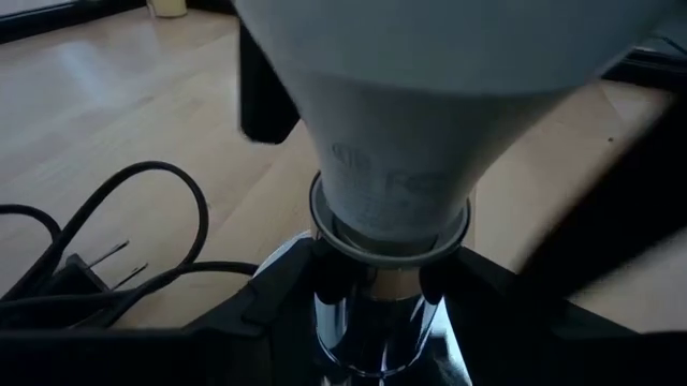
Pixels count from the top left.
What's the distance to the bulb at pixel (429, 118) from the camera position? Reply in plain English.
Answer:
The camera is 47 millimeters from the bulb at pixel (429, 118).
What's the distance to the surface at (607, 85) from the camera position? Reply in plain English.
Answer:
The camera is 379 millimeters from the surface at (607, 85).
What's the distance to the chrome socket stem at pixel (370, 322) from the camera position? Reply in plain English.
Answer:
The camera is 97 millimeters from the chrome socket stem at pixel (370, 322).
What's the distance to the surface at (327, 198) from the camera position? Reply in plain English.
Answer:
The camera is 83 millimeters from the surface at (327, 198).
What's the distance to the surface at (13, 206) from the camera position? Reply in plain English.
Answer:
The camera is 185 millimeters from the surface at (13, 206).
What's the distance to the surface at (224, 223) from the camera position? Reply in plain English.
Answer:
The camera is 189 millimeters from the surface at (224, 223).
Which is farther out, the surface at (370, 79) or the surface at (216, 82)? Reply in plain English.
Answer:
The surface at (216, 82) is the farther one.
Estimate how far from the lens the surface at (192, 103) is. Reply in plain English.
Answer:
I'd estimate 289 millimeters.
